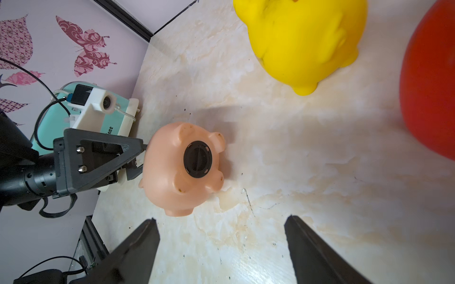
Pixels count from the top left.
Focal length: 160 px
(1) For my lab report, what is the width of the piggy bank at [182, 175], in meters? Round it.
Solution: 0.10 meters.
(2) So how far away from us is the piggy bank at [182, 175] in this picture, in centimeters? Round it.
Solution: 17 centimeters.
